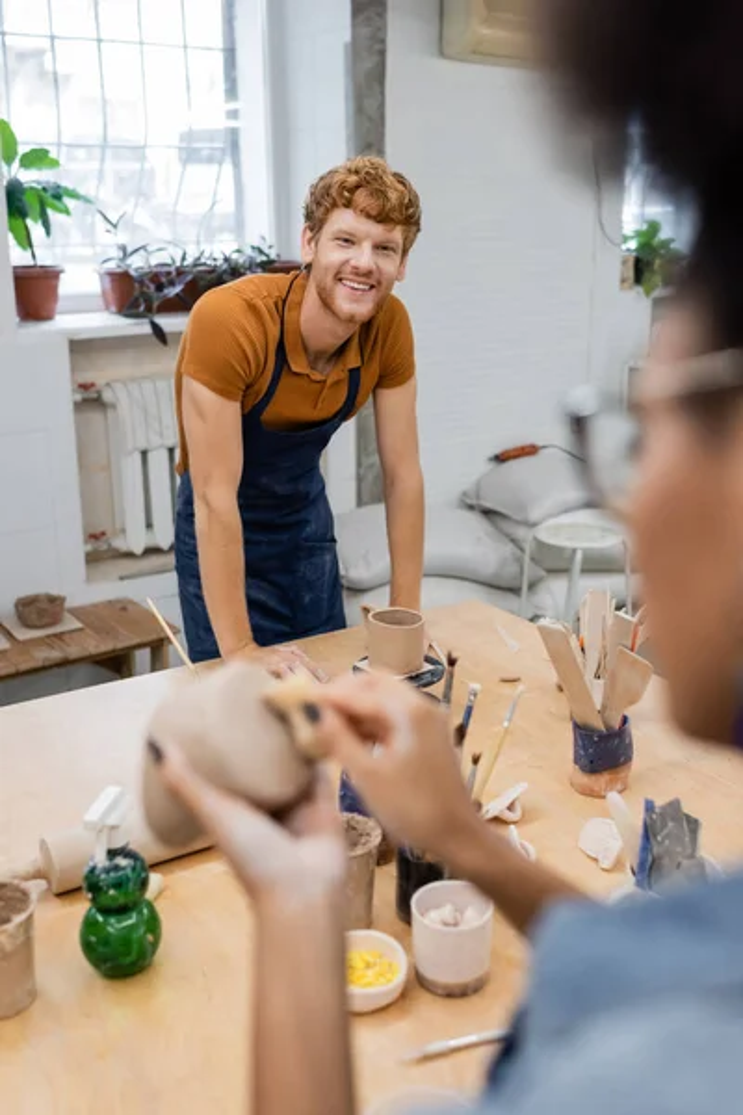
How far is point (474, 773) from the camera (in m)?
1.463
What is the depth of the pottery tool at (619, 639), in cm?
171.5
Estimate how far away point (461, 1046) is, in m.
1.139
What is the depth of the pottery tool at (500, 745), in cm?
150.7
